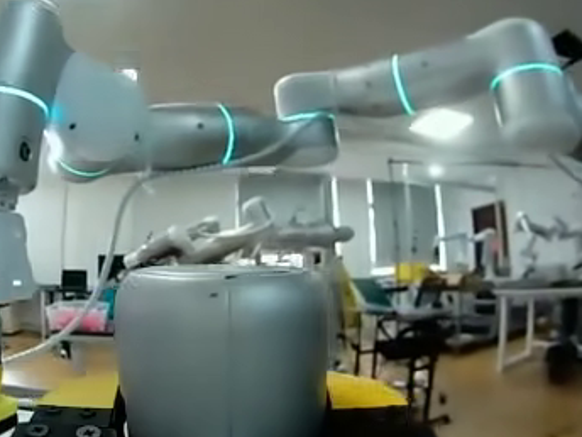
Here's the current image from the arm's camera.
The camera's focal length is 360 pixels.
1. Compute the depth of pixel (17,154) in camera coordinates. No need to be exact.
0.2 m
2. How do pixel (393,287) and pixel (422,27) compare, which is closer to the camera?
pixel (422,27)
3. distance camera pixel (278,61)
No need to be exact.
2.8 m
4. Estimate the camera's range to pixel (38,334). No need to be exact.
3.6 m
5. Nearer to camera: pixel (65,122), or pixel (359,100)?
pixel (65,122)
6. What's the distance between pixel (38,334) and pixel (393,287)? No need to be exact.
4.6 m
